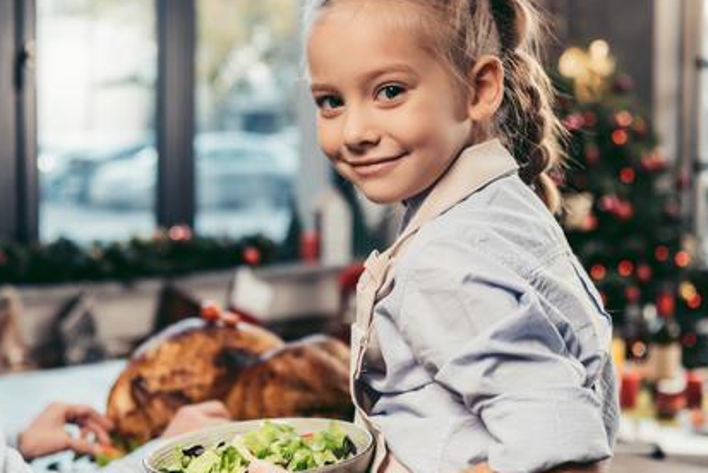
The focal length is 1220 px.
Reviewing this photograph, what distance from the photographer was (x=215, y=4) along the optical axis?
5.17m

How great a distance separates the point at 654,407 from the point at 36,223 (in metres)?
2.45

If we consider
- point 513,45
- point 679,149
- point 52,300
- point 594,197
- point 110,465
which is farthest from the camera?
point 679,149

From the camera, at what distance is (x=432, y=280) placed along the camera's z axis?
1098mm

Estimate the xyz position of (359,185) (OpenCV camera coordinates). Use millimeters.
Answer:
(5, -50, 1209)

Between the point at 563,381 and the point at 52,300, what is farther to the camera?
the point at 52,300

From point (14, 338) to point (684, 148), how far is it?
3.82 meters

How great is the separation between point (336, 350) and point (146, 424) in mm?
321

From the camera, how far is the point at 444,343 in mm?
1080

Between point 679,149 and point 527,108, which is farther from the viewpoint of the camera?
point 679,149

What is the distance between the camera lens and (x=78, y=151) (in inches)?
190

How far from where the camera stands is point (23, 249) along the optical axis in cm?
445

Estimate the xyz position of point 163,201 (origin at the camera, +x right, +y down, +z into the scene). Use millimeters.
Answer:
(-796, -147, 5071)

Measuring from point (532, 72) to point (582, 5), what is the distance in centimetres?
502

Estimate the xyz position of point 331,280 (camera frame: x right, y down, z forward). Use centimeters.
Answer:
(-10, 19, 529)

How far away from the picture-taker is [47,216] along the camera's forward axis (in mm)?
4740

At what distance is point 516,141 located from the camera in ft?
4.47

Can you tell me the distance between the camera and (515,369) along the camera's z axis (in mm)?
1045

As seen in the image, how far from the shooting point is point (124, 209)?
495cm

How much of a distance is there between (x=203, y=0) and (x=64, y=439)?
11.4ft

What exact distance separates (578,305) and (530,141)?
29cm

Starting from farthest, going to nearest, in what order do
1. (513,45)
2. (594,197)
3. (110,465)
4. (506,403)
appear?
(594,197) → (110,465) → (513,45) → (506,403)

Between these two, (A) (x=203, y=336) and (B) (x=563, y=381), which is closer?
(B) (x=563, y=381)
